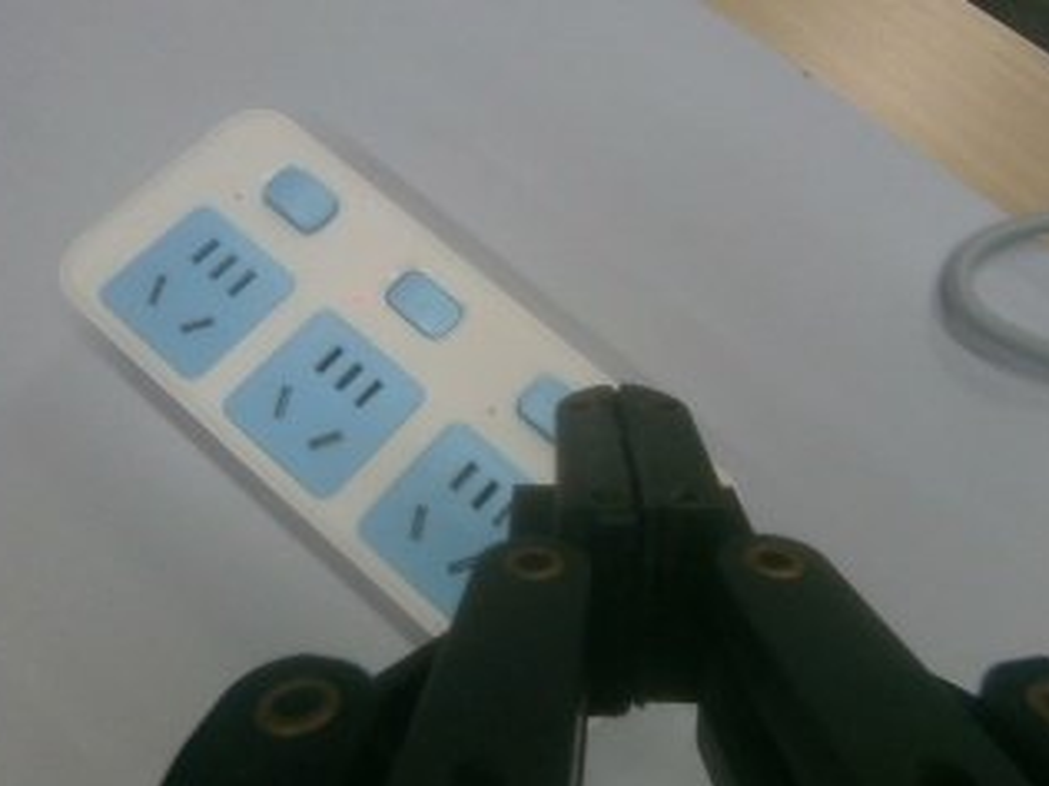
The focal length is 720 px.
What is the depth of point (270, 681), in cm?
6.0
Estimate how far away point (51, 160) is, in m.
0.211
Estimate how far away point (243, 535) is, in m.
0.184
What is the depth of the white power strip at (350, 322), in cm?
17.3
